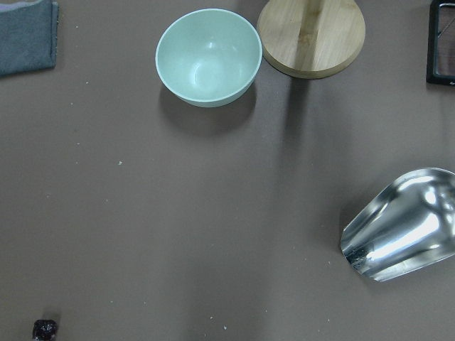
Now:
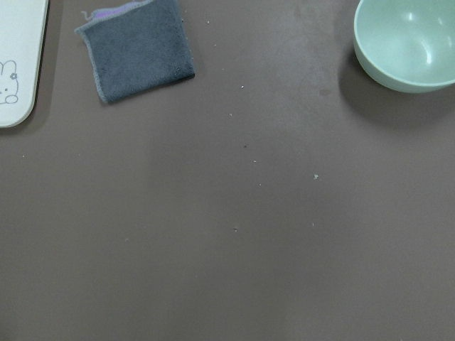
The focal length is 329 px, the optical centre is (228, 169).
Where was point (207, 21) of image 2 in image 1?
[77, 26]
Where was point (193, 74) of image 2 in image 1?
[51, 67]
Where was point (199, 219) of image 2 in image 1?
[23, 182]
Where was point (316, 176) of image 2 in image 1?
[120, 162]
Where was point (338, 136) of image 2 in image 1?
[147, 133]
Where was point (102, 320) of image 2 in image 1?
out of view
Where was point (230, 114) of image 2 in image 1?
[71, 103]
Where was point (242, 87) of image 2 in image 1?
[86, 82]
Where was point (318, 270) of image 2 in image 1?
[100, 236]
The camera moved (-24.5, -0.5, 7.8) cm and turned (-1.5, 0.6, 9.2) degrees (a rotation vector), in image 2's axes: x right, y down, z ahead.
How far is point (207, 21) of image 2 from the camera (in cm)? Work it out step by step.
In image 1: (77, 26)
Lens distortion: small
Corrected for the turn = (77, 26) rotated by (1.5, -0.6, -9.2) degrees = (49, 42)
Shift in x = 49 - 207 = -158 px
Pixels from centre = 49 - 228 = -179 px
Depth = (focal length × move right - pixels from centre × move ahead) / shift = (329 × (-24.5) - (-179) × 7.8) / (-158) = (-8060.5 - (-1396.2)) / (-158) = -6664.3 / (-158) = 42.2 cm
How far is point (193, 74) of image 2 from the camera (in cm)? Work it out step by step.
In image 1: (51, 67)
Lens distortion: small
Corrected for the turn = (51, 67) rotated by (1.5, -0.6, -9.2) degrees = (30, 87)
Shift in x = 30 - 193 = -163 px
Pixels from centre = 30 - 228 = -198 px
Depth = (focal length × move right - pixels from centre × move ahead) / shift = (329 × (-24.5) - (-198) × 7.8) / (-163) = (-8060.5 - (-1544.4)) / (-163) = -6516.1 / (-163) = 40.0 cm
